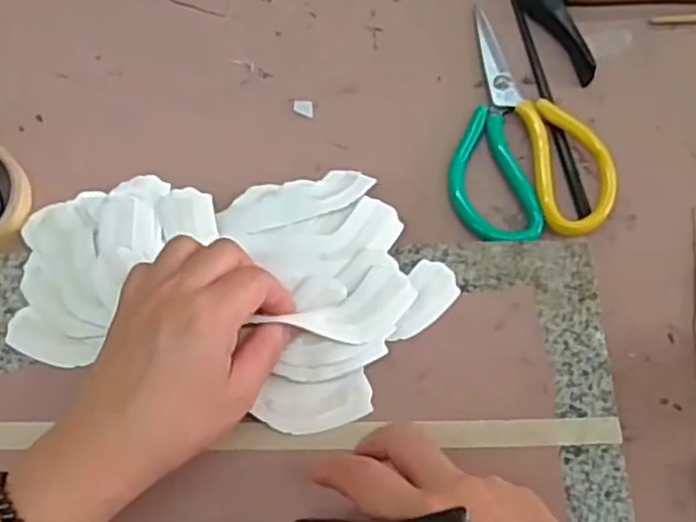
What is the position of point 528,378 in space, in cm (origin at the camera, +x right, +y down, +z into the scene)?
(10.1, 6.7, 39.1)

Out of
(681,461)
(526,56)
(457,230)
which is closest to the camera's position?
(681,461)

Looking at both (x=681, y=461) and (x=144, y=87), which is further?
(x=144, y=87)

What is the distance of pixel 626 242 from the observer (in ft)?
1.491

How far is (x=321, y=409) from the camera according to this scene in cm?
38.1

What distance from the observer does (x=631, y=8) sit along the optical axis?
52.4 cm

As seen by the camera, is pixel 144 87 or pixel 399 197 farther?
pixel 144 87

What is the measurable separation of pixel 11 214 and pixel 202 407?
0.744 feet

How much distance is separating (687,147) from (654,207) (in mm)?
56

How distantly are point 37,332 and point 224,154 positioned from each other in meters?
0.165

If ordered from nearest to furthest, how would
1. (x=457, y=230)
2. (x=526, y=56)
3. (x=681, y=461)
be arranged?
(x=681, y=461) < (x=457, y=230) < (x=526, y=56)

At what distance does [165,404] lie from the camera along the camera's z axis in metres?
0.304

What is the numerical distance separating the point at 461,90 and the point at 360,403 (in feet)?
0.787

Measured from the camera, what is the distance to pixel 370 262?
405mm

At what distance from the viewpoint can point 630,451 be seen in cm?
40.0

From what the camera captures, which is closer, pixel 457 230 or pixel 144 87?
pixel 457 230

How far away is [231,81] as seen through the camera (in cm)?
51.5

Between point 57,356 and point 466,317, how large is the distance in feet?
0.754

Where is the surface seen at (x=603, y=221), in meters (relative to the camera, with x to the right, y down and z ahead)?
(0.162, -0.023, 0.448)

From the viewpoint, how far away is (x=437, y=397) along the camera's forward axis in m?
0.389

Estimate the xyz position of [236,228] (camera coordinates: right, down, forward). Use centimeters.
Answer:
(-6.2, -1.7, 41.4)

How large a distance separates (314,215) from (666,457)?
0.802ft

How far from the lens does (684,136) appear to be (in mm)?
487
